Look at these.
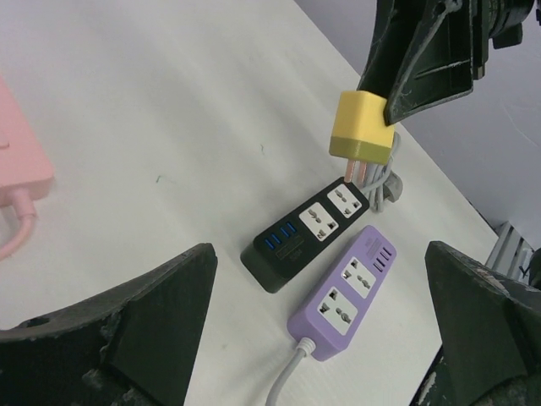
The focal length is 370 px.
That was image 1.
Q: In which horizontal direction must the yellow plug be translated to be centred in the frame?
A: Left
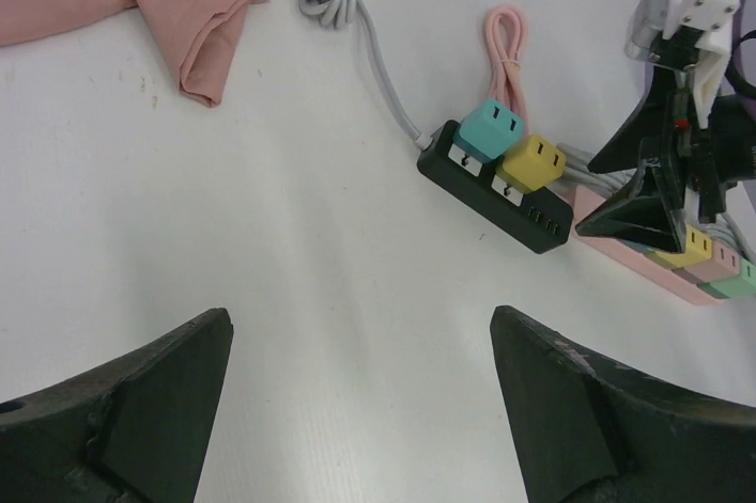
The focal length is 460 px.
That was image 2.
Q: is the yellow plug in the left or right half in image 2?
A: Right
